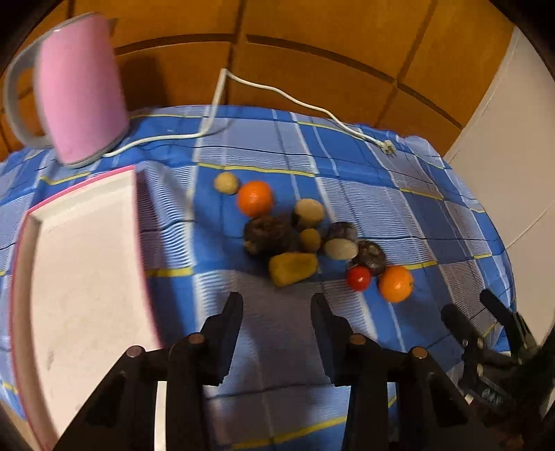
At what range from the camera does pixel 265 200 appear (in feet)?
0.685

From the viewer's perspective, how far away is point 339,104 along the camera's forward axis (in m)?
0.415

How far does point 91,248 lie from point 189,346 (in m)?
0.186

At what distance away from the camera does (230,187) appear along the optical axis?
229 millimetres

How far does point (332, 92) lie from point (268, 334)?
19.31 inches

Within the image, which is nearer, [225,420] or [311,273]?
[225,420]

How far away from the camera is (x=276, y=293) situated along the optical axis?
178mm

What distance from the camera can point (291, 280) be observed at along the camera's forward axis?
0.177 metres

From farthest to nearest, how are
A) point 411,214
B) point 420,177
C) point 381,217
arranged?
point 420,177
point 411,214
point 381,217

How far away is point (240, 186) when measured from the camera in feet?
0.818

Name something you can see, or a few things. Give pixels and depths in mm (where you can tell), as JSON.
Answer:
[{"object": "cherry tomato", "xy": [359, 278], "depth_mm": 196}, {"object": "pink kettle", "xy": [79, 101]}, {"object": "yellow fruit", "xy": [293, 267], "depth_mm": 176}]

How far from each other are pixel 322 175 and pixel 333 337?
0.877 feet

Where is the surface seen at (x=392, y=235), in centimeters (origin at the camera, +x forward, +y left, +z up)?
(27.0, -16.6, 0.9)

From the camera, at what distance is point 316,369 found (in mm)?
151

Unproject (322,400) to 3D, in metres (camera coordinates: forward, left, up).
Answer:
(0.136, -0.039, -0.130)

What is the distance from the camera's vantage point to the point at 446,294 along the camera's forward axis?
0.231 metres

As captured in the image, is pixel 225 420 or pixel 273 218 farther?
pixel 273 218

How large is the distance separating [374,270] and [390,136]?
47.5 cm
